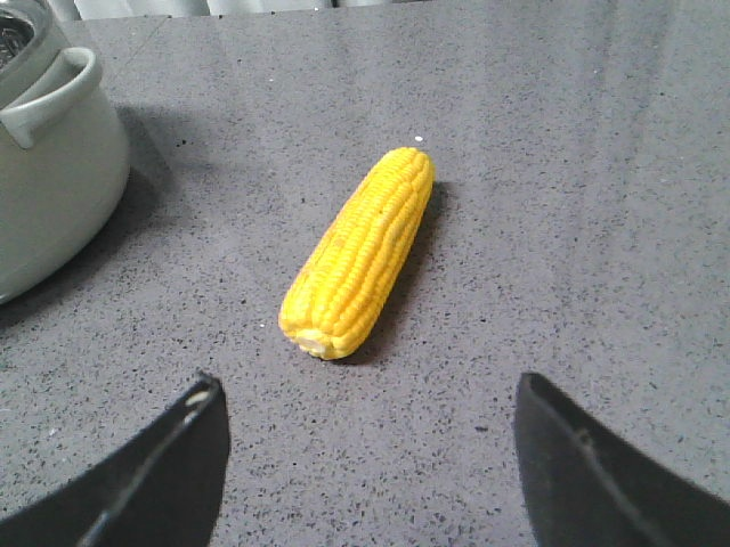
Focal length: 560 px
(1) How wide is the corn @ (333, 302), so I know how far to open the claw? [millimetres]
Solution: 48 millimeters wide.
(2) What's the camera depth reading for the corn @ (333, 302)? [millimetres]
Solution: It's roughly 286 millimeters from the lens.
